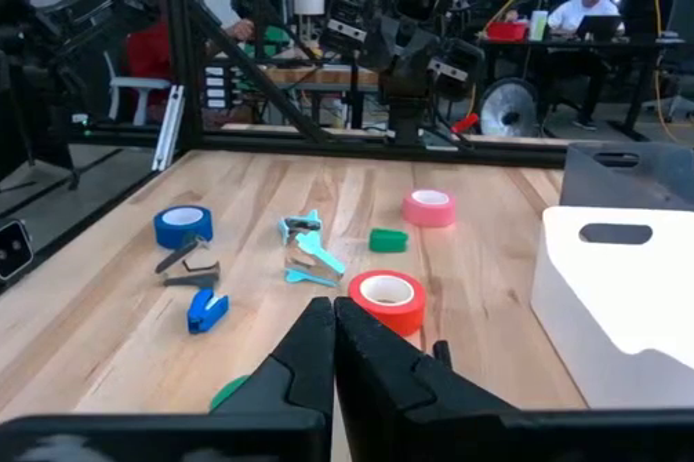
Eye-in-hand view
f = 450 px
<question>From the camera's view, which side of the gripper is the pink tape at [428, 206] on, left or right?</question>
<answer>right</answer>
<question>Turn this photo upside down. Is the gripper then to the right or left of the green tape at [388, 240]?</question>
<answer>right</answer>
